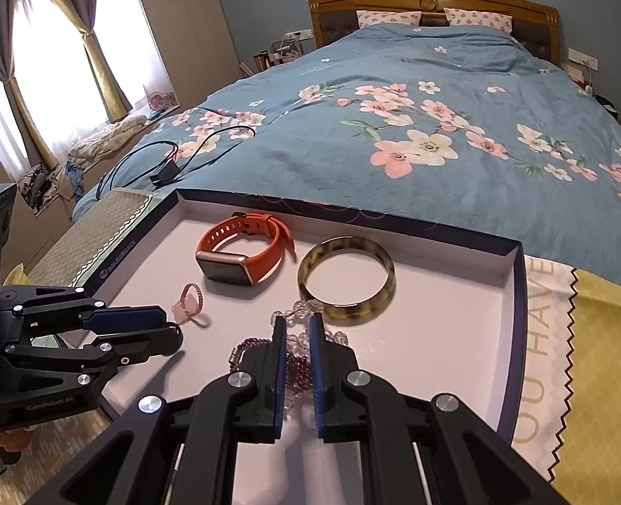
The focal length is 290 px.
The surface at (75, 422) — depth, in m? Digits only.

0.128

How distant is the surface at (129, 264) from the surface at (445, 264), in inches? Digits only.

10.3

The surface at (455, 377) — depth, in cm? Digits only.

12.8

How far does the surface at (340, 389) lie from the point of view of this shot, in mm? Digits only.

78

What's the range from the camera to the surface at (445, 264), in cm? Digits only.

17.4

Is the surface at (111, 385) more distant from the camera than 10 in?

no

